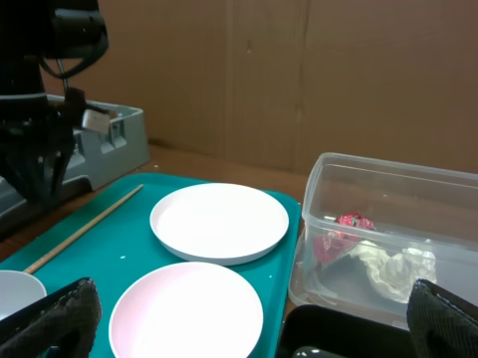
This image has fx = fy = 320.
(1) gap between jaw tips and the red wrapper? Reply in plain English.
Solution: 22.5 centimetres from the fingertips.
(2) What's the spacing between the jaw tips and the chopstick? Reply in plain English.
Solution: The gap is 38.0 centimetres.
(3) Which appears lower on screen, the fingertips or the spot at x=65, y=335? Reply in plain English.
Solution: In the picture, the spot at x=65, y=335 appears lower than the fingertips.
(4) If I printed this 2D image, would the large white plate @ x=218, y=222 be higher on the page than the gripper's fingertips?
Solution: Yes.
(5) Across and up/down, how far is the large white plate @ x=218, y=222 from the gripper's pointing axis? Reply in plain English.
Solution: It's 4.9 centimetres left and 17.4 centimetres down in the gripper's frame.
